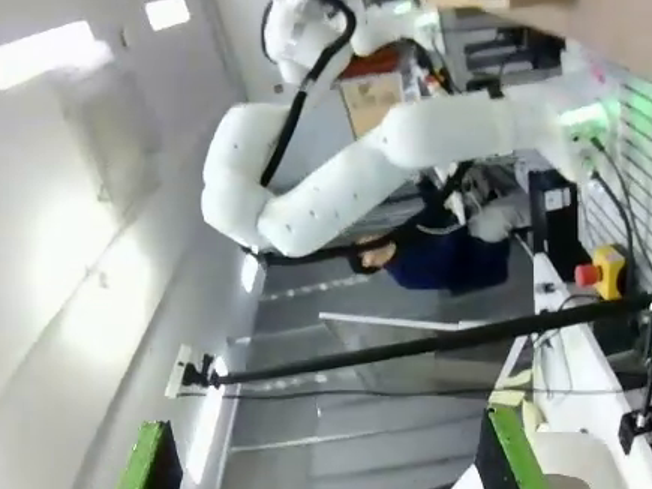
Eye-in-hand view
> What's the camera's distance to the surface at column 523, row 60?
About 233.5 centimetres.
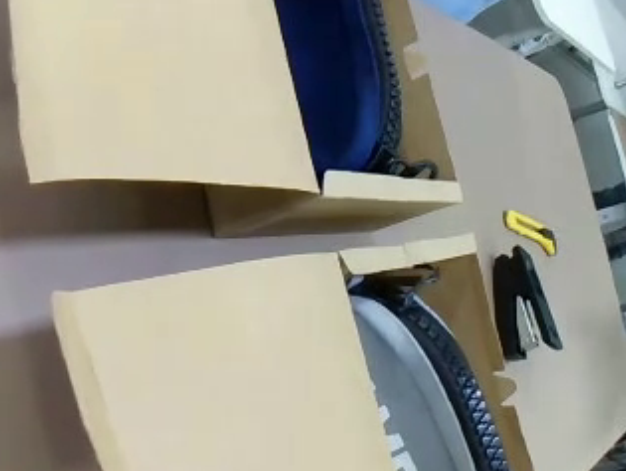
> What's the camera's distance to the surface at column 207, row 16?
About 35.2 centimetres.
